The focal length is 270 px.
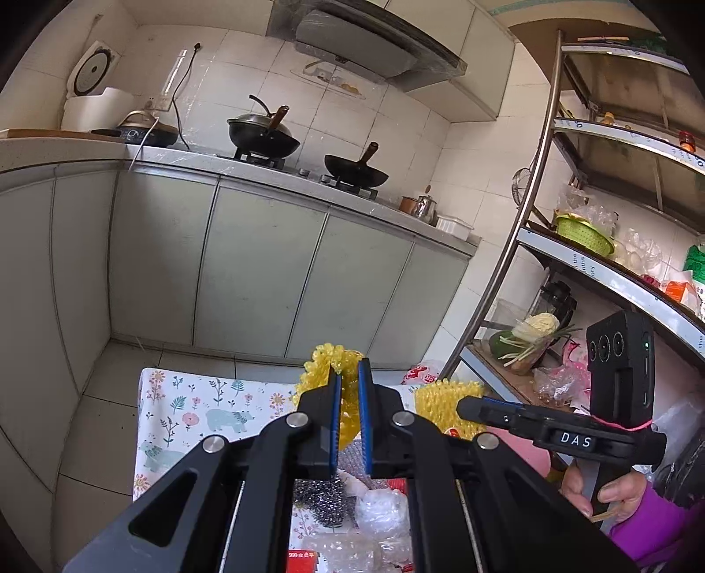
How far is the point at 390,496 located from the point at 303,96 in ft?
5.177

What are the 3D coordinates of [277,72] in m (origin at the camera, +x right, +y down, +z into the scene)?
(-0.377, -1.179, 1.003)

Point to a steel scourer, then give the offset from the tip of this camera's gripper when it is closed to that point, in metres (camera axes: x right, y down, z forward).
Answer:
(324, 502), offset (-0.026, 0.168, 0.087)

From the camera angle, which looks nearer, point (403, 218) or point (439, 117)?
point (403, 218)

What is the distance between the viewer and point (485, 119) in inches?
46.41

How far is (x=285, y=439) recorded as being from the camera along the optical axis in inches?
2.75

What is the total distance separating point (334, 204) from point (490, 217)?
0.801 m

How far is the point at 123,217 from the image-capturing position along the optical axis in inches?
24.91

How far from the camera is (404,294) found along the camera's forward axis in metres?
1.203

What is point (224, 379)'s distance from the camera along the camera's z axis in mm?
347

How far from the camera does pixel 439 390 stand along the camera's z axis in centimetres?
18.7

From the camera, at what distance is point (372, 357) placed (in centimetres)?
132.3

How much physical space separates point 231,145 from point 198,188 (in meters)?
0.623

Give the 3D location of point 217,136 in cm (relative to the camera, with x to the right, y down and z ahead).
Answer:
(-67.3, -82.7, 107.2)

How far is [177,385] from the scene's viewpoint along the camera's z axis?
30.2 centimetres

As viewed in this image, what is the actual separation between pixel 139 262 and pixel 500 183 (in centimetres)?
160.0

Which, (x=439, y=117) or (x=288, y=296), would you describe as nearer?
(x=288, y=296)

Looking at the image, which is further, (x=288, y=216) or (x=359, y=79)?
(x=359, y=79)
